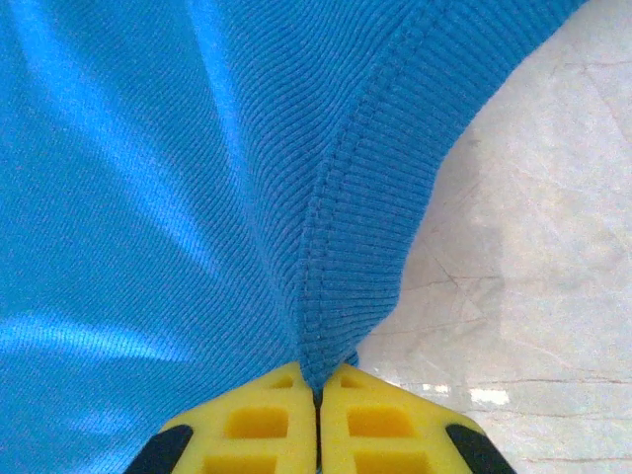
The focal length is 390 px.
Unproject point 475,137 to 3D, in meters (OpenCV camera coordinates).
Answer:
(0.045, -0.027, 0.105)

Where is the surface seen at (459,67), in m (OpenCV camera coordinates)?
(0.035, -0.040, 0.091)

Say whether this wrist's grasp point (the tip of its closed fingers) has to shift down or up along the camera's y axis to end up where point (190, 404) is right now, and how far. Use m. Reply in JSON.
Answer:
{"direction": "down", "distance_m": 0.025}

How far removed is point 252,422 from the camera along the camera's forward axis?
0.234 feet

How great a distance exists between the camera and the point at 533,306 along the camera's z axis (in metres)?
0.110

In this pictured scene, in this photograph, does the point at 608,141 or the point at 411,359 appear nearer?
the point at 608,141

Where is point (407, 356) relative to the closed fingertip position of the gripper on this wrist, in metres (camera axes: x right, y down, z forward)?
(0.029, 0.002, 0.029)

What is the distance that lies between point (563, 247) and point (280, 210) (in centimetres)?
7.8

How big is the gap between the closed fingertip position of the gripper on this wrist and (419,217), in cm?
5.1

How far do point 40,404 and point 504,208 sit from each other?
190mm

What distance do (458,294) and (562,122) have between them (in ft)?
0.174

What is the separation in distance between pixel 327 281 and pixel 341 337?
0.015m

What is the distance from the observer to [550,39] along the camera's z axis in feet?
0.314

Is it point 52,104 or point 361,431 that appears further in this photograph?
point 52,104

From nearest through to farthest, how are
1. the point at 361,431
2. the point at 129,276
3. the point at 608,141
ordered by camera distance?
1. the point at 361,431
2. the point at 608,141
3. the point at 129,276

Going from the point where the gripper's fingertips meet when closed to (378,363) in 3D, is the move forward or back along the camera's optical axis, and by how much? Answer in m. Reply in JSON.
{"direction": "forward", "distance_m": 0.032}

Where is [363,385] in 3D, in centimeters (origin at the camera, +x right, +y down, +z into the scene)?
(1.1, 3.0, 7.8)

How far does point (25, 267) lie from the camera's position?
0.500 ft

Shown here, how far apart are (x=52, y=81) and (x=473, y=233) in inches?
5.87

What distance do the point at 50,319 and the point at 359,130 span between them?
144 mm

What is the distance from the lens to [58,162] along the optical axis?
0.143 metres

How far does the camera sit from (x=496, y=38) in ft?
0.298

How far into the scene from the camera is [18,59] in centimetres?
13.6

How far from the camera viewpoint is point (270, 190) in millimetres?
112

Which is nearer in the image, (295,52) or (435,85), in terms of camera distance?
(435,85)

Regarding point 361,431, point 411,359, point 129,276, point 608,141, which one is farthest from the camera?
point 129,276

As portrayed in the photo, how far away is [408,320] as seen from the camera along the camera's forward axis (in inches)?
4.71
